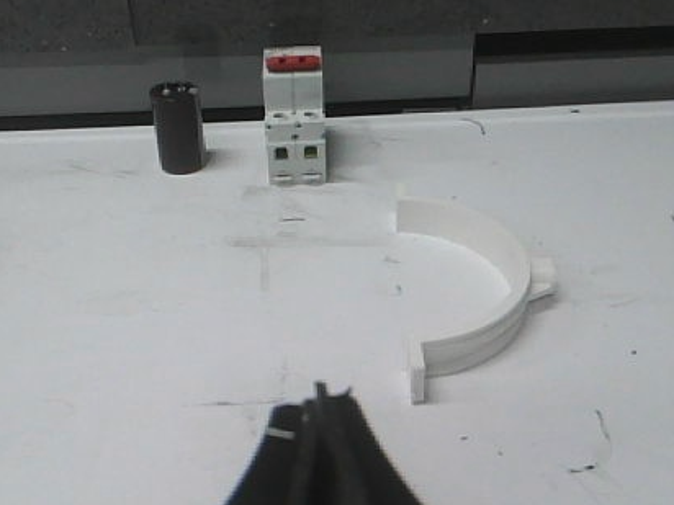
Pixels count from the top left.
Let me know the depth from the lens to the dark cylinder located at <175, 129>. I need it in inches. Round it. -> It's roughly 19 in from the lens.
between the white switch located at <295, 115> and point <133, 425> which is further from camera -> The white switch located at <295, 115>.
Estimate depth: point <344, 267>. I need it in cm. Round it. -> Around 42 cm.
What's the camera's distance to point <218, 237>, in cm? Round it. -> The depth is 44 cm.
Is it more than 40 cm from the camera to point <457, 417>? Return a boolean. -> False
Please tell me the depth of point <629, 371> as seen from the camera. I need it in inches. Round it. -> That's 14 in.
